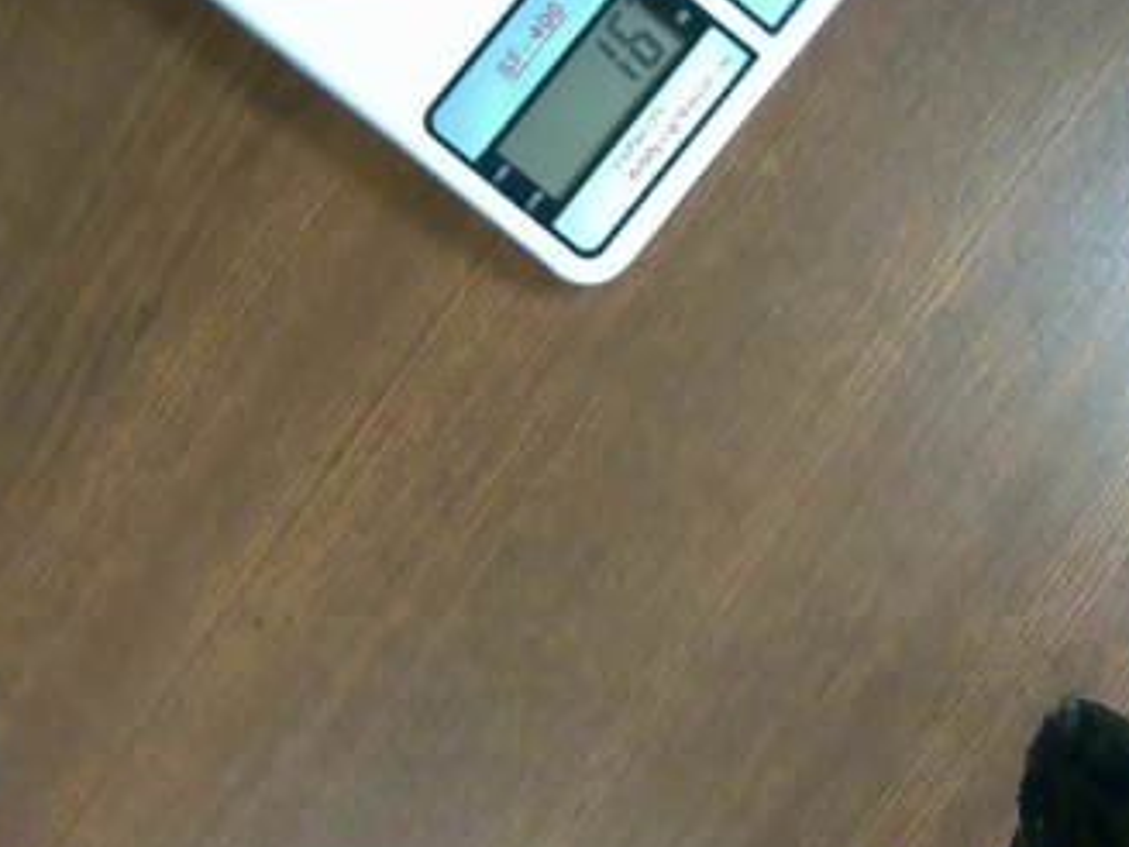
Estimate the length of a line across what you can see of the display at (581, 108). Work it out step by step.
True size ~ 5.1 cm
Endpoints: (527, 174), (656, 17)
Size in pixels = sqrt((656 - 527)**2 + (174 - 17)**2) = 203 px
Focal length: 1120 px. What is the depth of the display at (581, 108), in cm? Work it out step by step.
Distance = focal length * true size / size in pixels = 1120 * 5.1 / 203 = 28.1 cm
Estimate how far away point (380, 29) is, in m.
0.28
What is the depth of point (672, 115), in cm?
28.1
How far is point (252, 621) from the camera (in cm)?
29.5
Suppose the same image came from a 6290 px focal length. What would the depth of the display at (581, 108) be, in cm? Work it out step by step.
Distance = focal length * true size / size in pixels = 6290 * 5.1 / 203 = 158.0 cm
